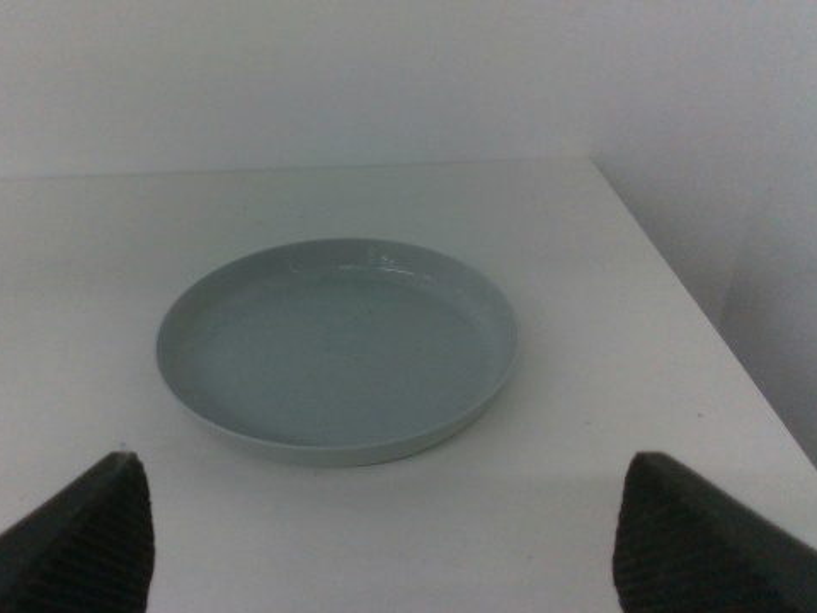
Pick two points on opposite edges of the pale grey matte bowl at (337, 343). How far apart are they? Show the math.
Physical size ≈ 17.9 cm
Opposite edges: (157, 352), (514, 352)
Size in pixels = 514 − 157 = 357 px
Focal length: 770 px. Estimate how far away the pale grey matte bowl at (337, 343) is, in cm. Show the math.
Distance = focal length × physical size / size in pixels = 770 × 17.9 / 357 = 38.6 cm
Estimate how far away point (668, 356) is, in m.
0.40
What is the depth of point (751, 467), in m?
0.33
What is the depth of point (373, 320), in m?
0.42
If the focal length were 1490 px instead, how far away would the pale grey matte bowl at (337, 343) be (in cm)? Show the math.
Distance = focal length × physical size / size in pixels = 1490 × 17.9 / 357 = 74.7 cm
